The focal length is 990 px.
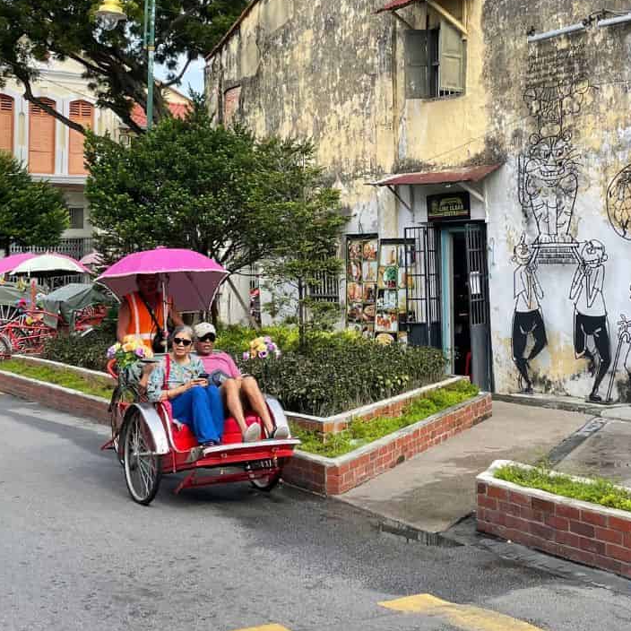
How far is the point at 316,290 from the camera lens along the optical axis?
704 inches

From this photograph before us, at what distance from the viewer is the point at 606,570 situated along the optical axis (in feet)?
21.9

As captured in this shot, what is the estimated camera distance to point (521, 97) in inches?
539

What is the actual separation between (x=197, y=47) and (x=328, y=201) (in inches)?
523

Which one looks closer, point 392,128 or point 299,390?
point 299,390

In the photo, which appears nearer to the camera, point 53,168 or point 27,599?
point 27,599

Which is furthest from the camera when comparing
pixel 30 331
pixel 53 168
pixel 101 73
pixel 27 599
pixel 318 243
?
pixel 53 168

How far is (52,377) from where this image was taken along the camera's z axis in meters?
15.4

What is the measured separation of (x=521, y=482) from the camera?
24.9ft

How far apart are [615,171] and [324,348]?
14.3 feet

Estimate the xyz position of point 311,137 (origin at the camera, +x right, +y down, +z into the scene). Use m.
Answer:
(-0.08, -3.32, 18.36)

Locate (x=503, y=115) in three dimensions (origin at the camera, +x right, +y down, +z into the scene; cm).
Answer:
(269, -287, 1399)

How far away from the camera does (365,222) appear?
16986mm

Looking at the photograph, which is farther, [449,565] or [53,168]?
[53,168]

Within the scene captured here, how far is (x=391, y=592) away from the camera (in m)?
6.35

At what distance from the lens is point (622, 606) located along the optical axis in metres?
5.99

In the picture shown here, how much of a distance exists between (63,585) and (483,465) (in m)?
4.68

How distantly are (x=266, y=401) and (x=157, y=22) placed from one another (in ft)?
65.8

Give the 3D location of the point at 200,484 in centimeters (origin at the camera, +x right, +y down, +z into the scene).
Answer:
(-100, 146, 884)

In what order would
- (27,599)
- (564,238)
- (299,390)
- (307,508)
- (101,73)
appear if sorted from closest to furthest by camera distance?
1. (27,599)
2. (307,508)
3. (299,390)
4. (564,238)
5. (101,73)

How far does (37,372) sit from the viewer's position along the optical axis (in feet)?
52.4

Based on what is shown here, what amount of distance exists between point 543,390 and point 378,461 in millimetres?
4650

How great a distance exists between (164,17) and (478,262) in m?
15.4
